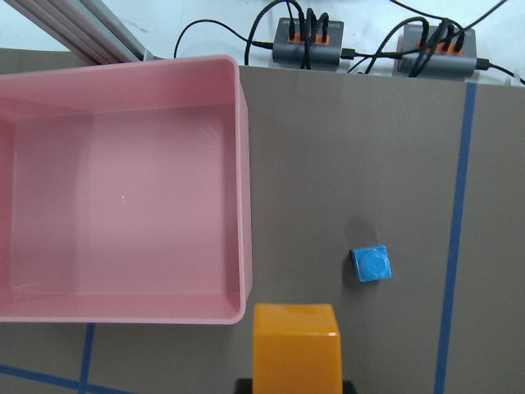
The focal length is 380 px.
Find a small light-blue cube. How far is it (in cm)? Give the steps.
Position in the image: (371, 260)
Edge pixels: (354, 266), (389, 260)
Size in pixels = sqrt((389 - 354)^2 + (266 - 260)^2) = 36 px
True size: about 3.5 cm
Distance = focal length * true size / size in pixels = 380 * 3.5 / 36 = 36.9 cm
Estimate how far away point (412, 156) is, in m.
0.420
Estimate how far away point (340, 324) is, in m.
0.413
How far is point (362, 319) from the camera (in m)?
0.411
